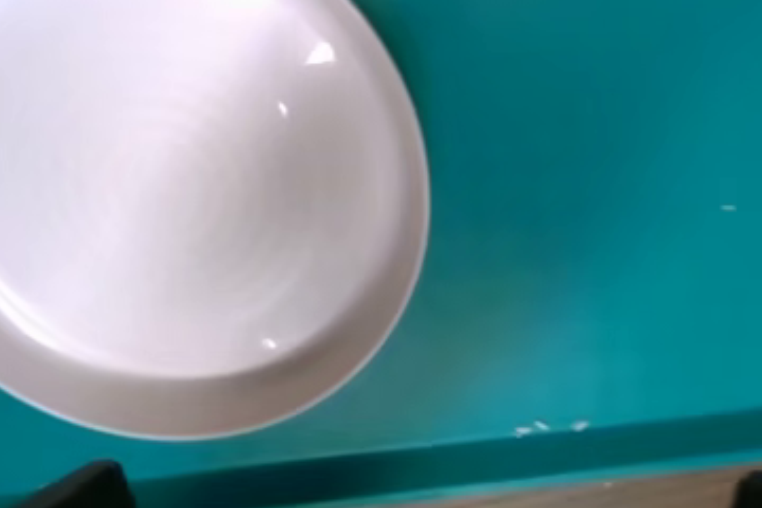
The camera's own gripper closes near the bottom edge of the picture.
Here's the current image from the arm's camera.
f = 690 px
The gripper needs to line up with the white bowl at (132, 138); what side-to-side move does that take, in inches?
About 4 in left.
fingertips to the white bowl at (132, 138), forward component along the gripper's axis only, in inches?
6 in.
